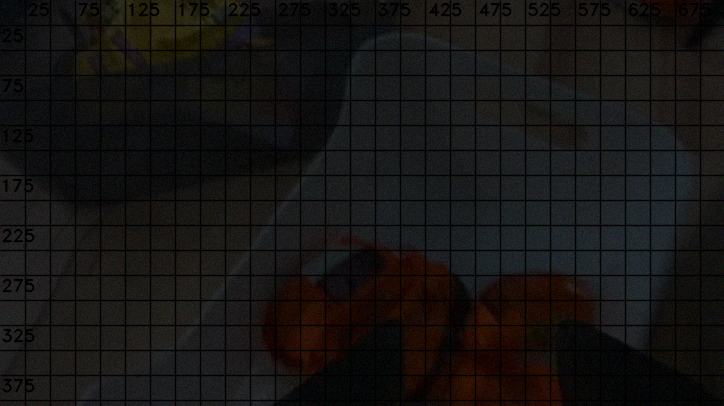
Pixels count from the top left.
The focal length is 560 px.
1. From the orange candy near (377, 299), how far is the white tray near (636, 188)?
roughly 116 millimeters
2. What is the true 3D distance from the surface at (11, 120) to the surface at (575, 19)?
roughly 310 millimeters
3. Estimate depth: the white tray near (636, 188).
roughly 219 millimeters
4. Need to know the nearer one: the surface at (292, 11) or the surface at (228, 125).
the surface at (228, 125)
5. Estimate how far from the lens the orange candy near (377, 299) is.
roughly 234 millimeters
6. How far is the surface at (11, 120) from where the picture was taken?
roughly 239 millimeters
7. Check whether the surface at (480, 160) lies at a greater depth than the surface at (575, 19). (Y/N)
N
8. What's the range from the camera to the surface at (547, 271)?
roughly 244 millimeters
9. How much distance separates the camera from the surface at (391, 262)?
roughly 238 millimeters
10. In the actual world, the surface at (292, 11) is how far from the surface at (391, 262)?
roughly 202 millimeters
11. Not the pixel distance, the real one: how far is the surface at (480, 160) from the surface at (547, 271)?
roughly 62 millimeters
